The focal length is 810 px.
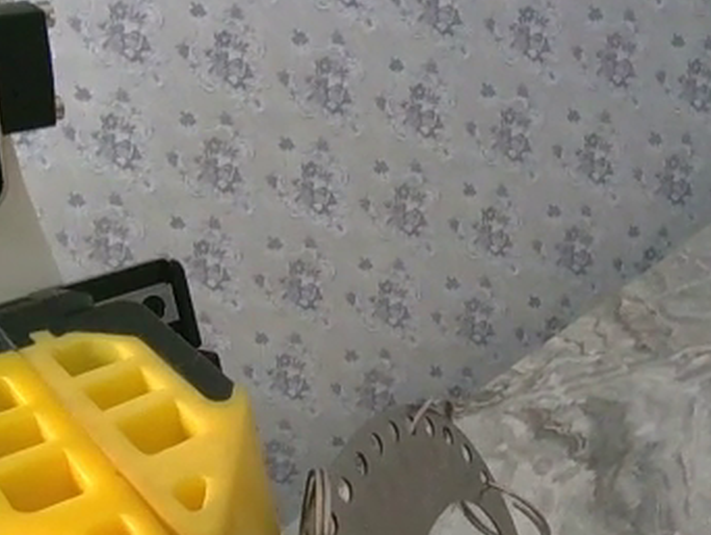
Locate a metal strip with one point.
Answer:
(375, 527)

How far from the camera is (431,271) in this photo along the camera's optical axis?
30.22 inches

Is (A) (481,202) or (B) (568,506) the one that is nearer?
(B) (568,506)

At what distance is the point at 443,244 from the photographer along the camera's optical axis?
766 mm

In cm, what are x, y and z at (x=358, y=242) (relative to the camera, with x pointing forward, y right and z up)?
(74.5, 0.2, 2.1)

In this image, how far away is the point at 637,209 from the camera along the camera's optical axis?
80.9cm

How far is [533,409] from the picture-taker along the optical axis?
665 mm

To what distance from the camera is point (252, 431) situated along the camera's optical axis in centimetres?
12.1

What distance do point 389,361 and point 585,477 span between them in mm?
252

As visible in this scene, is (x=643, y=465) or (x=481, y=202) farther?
(x=481, y=202)

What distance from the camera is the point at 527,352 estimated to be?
807 millimetres

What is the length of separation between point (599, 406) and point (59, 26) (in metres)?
0.52

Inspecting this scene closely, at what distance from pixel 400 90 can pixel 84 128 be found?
0.27 meters

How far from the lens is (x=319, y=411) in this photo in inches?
30.07

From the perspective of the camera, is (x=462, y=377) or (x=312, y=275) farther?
(x=462, y=377)

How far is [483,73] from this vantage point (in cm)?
74.6

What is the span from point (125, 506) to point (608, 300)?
2.274 feet

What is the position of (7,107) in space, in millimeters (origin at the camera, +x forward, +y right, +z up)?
(150, -65, 30)
